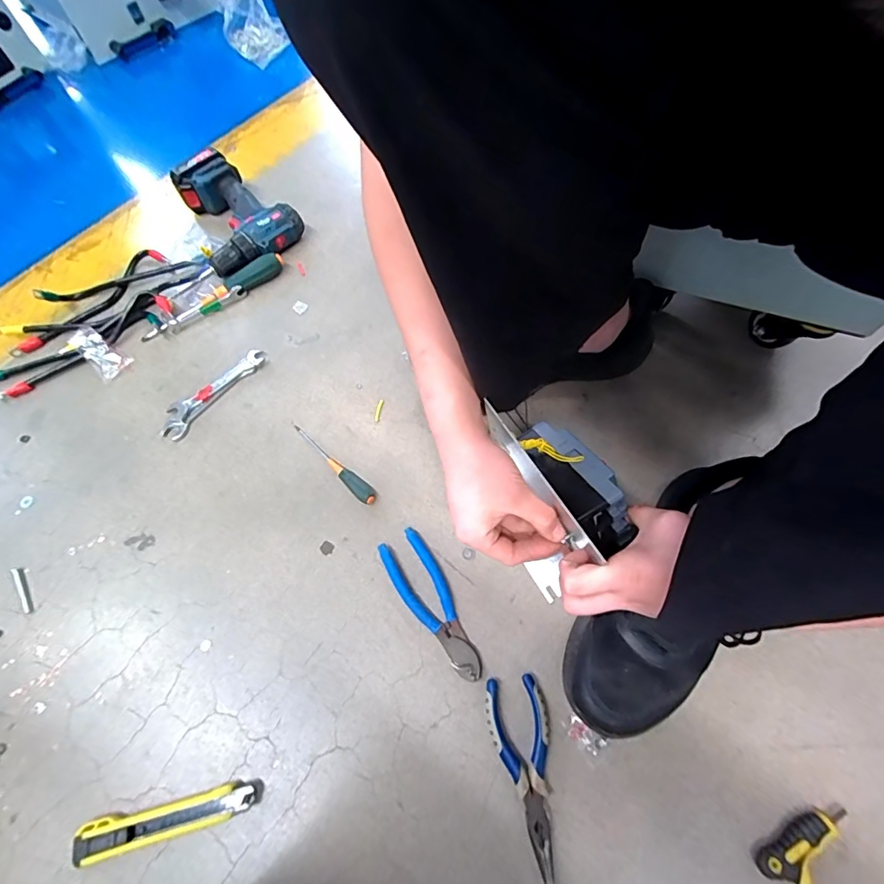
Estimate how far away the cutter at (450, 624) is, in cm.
49.1
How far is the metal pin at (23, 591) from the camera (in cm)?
51.6
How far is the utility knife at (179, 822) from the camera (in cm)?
41.7
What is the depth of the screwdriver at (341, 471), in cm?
56.7
